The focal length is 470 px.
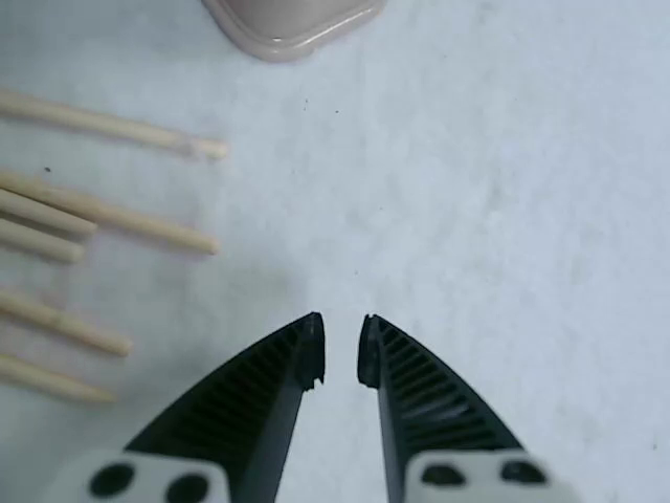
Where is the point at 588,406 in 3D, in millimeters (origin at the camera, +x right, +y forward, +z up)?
(109, 214, -70)

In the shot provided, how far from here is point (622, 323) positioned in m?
0.227

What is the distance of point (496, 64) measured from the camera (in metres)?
0.226

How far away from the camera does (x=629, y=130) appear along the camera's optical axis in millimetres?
244

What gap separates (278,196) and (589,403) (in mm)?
167

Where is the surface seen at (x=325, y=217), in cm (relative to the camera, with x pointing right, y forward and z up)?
(-0.9, 19.4, 1.4)

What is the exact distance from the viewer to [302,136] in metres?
0.196

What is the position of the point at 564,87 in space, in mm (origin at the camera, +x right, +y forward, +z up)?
(109, 237, 82)

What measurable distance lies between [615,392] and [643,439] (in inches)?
0.97

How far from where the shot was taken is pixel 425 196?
8.17 inches

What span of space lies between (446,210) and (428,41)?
7.8cm

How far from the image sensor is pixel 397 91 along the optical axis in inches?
8.28

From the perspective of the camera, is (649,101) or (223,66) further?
(649,101)

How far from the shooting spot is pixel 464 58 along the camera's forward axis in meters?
0.221

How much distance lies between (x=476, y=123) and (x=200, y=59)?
0.124m

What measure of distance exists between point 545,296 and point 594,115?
9.8cm

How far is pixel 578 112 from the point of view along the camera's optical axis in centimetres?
23.8

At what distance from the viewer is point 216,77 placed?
0.622ft

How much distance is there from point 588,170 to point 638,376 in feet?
0.332

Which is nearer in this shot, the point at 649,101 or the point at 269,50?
the point at 269,50
